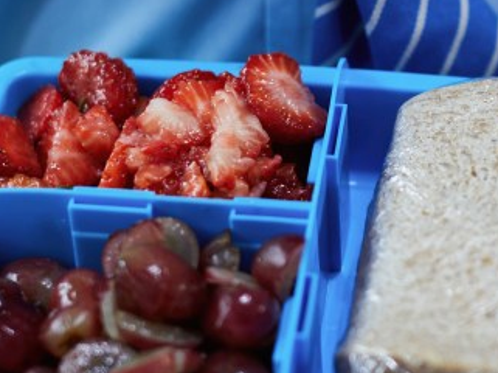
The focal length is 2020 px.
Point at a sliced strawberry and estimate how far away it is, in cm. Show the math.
Position in the image: (238, 148)
Edge pixels: (228, 86), (244, 195)
Size in pixels = √((244 - 228)² + (195 - 86)²) = 110 px
Actual size ≈ 3.2 cm
Distance from the camera = focal length · actual size / size in pixels = 2020 · 3.2 / 110 = 58.8 cm
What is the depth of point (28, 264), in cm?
58.0
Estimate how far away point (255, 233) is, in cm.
57.4
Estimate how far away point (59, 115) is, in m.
0.60
